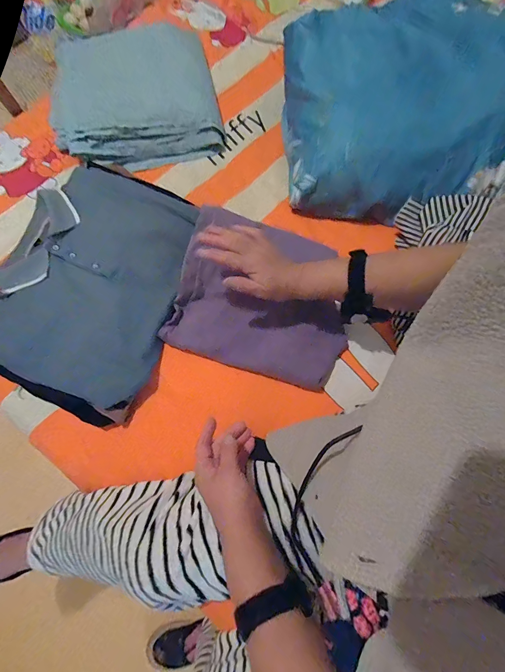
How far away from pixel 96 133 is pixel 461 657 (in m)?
0.837

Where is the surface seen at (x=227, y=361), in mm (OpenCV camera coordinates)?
(-41, 41, 520)

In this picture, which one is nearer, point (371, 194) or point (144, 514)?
point (144, 514)

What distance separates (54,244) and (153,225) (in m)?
0.167

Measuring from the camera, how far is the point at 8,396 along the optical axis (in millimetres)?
528

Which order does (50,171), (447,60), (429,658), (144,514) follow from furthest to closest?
(50,171), (447,60), (144,514), (429,658)

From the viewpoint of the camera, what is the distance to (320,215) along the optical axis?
2.028 feet

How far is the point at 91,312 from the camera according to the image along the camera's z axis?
1.750 feet

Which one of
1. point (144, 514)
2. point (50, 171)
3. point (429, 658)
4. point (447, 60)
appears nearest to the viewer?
point (429, 658)

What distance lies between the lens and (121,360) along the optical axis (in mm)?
512

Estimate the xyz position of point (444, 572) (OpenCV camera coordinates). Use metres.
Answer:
(0.106, 0.131, 0.177)

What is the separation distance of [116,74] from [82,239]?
0.384 metres

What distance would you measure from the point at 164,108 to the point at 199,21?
0.354 m

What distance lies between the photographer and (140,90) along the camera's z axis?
0.651 metres

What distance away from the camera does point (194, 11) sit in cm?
79.7

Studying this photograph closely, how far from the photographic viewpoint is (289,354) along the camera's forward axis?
1.693 feet

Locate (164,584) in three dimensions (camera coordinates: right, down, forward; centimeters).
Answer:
(-10.1, 28.6, 36.9)

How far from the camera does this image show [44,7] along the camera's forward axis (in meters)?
1.411

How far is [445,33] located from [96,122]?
0.657 meters

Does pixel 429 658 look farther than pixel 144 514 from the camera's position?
No

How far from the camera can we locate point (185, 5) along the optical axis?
0.806 metres

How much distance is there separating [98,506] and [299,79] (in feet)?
2.632

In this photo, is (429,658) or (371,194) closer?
(429,658)
